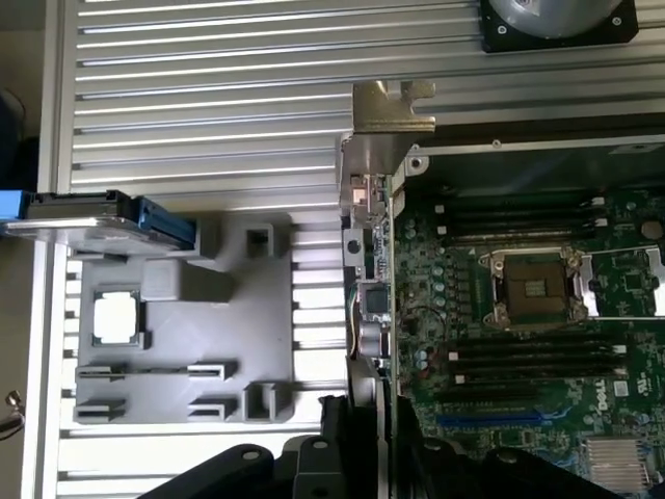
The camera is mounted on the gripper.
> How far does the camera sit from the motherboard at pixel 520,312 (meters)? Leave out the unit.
0.38
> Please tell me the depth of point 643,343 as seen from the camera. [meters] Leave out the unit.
0.37
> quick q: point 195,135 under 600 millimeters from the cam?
yes
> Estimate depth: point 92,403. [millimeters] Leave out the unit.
394
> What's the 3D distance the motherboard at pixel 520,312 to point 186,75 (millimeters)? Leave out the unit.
431
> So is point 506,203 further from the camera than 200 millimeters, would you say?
yes
